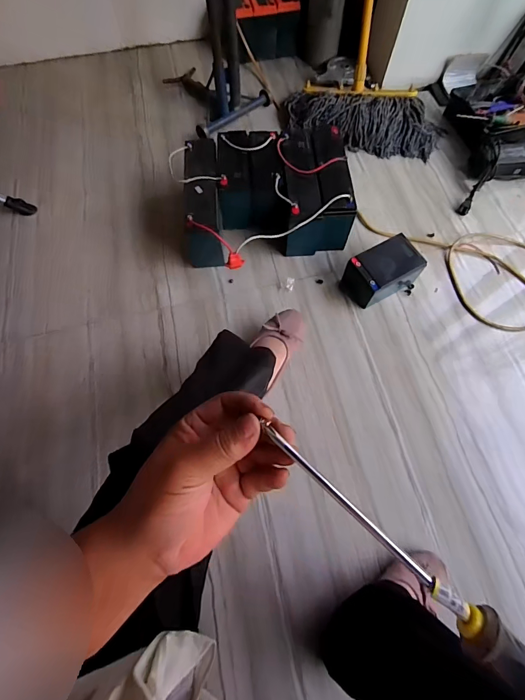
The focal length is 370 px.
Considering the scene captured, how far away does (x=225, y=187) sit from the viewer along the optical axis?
2.580 ft

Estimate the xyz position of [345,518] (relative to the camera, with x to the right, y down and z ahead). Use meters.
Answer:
(0.154, 0.300, 0.737)

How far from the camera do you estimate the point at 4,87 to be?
1.04 meters

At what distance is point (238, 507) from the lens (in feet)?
0.96

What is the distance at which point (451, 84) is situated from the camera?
105.6cm

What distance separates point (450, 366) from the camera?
0.81m

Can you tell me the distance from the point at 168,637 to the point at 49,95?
1404 millimetres

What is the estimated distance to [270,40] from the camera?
41.04 inches

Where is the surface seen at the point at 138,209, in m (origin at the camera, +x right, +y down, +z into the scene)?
(-0.334, -0.383, 0.937)

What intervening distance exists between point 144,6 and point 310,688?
1.78m

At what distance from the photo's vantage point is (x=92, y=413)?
2.645 ft

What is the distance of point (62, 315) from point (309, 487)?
66.5 cm

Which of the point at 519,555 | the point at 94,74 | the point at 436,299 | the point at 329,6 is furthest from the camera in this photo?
the point at 94,74

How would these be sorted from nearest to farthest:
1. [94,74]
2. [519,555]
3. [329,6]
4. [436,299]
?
1. [519,555]
2. [436,299]
3. [329,6]
4. [94,74]

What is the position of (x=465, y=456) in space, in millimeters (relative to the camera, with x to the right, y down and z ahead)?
(407, 202, 775)

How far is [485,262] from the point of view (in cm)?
88.8

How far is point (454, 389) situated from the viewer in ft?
2.64

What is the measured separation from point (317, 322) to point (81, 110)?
0.99m

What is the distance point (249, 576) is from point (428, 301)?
0.67m

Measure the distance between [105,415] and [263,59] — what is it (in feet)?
3.90

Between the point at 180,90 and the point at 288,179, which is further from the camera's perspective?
the point at 180,90

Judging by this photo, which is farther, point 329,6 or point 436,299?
point 329,6

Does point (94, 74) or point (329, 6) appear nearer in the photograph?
point (329, 6)
